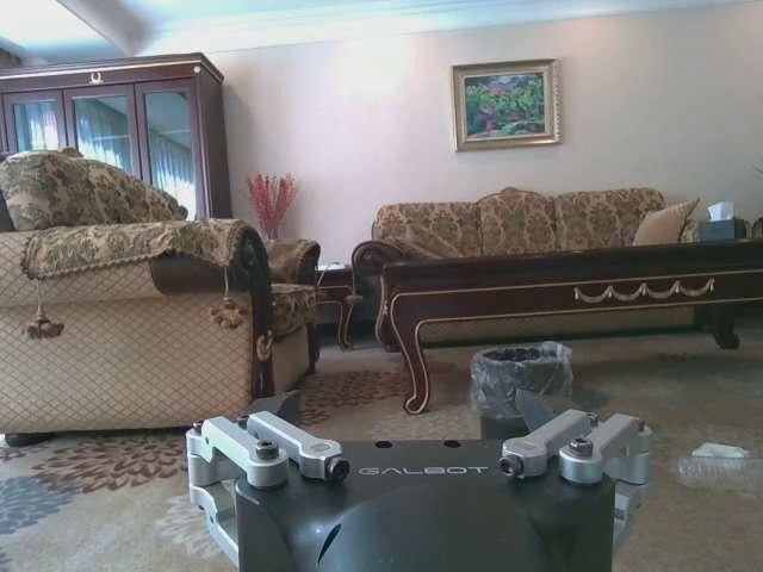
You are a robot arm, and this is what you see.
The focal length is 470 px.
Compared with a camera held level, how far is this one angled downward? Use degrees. 2°
